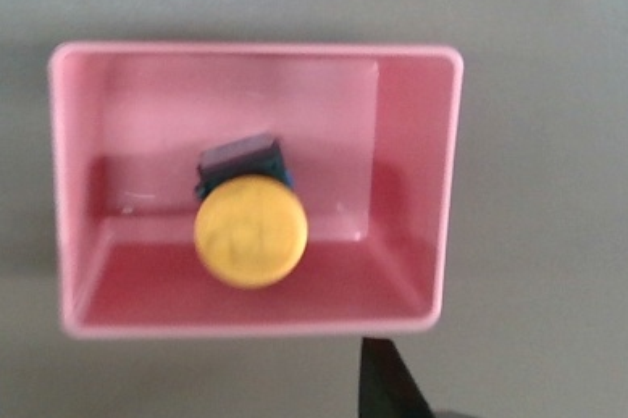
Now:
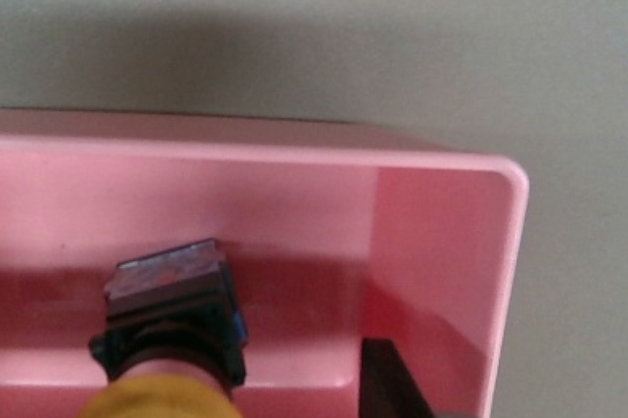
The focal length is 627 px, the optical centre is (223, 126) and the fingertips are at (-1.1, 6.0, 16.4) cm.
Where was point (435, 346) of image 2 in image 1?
[413, 190]
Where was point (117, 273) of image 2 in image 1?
[203, 154]
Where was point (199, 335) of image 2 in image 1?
[267, 175]
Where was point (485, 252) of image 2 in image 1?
[438, 118]
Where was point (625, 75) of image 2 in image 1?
[549, 9]
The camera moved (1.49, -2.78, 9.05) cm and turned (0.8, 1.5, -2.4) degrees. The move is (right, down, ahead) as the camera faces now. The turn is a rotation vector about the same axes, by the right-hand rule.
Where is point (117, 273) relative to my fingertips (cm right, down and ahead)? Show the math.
In image 1: (203, 154)
Lens distortion: small
Corrected for the turn = (203, 154) rotated by (-0.8, -1.5, 2.4) degrees = (185, 162)
Parallax in y = 162 - 273 = -111 px
Pixels from centre = 162 - 126 = 36 px
Depth = (focal length * move down - pixels from centre * move ahead) / parallax = (627 * (-2.78) - 36 * 9.05) / (-111) = (-1743.06 - 325.8) / (-111) = -2068.86 / (-111) = 18.6 cm
Right of the camera = (x - centre x) * depth / focal length = (117 - 223) * 18.6 / 627 = -3.1 cm
Down from the camera = (y - centre y) * depth / focal length = (273 - 126) * 18.6 / 627 = 4.4 cm
From the fingertips = (right, down, depth) - fingertips = (-3.1, 4.4, 18.6) - (-1.1, 6.0, 16.4) = (-2.0, -1.6, 2.2) cm
Between the fingers? no
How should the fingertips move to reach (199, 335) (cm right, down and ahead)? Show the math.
In image 1: (267, 175)
Lens distortion: small
Corrected for the turn = (267, 175) rotated by (-0.8, -1.5, 2.4) degrees = (248, 185)
Parallax in y = 185 - 335 = -150 px
Pixels from centre = 185 - 126 = 59 px
Depth = (focal length * move down - pixels from centre * move ahead) / parallax = (627 * (-2.78) - 59 * 9.05) / (-150) = (-1743.06 - 533.95) / (-150) = -2277.01 / (-150) = 15.2 cm
Right of the camera = (x - centre x) * depth / focal length = (199 - 223) * 15.2 / 627 = -0.6 cm
Down from the camera = (y - centre y) * depth / focal length = (335 - 126) * 15.2 / 627 = 5.1 cm
From the fingertips = (right, down, depth) - fingertips = (-0.6, 5.1, 15.2) - (-1.1, 6.0, 16.4) = (0.5, -0.9, -1.2) cm
Between the fingers? maybe
